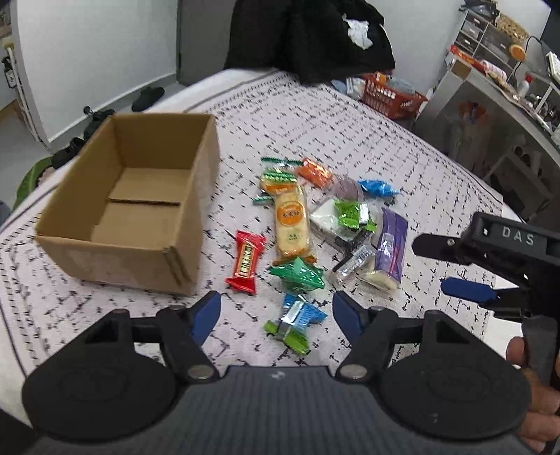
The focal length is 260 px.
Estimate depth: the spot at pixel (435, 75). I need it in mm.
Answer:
The depth is 691 millimeters.
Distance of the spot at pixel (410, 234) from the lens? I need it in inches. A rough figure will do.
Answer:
Roughly 13 inches.
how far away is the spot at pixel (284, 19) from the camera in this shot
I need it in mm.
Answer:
Around 442 millimeters.
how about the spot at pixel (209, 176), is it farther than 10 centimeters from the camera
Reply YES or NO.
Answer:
YES.
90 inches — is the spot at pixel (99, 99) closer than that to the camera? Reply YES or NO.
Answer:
YES.
